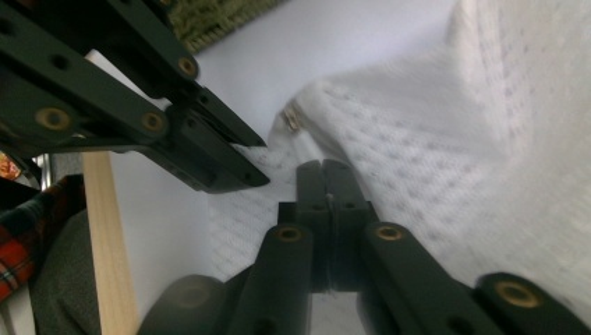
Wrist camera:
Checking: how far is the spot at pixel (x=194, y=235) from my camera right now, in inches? ~6.1 inches
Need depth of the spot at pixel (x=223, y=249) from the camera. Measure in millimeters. ~140 millimeters
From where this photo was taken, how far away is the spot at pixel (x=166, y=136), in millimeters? ~97 millimeters
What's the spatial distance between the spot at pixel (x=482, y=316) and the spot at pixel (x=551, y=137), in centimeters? ~10.6 centimeters
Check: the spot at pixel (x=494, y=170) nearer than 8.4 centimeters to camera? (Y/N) N
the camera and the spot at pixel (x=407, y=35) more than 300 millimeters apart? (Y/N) N
